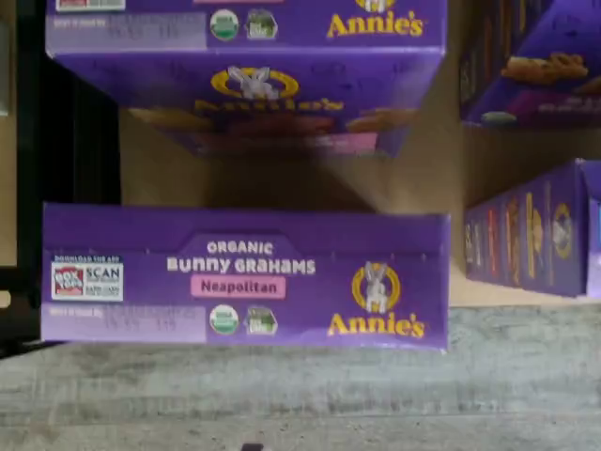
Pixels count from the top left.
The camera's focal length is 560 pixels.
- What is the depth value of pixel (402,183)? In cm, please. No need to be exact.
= 38
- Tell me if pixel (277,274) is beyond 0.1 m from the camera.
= yes
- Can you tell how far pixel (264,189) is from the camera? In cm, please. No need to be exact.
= 40
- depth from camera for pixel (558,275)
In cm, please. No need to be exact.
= 20
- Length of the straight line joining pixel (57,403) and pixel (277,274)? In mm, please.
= 369
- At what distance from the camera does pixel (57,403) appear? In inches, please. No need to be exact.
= 19
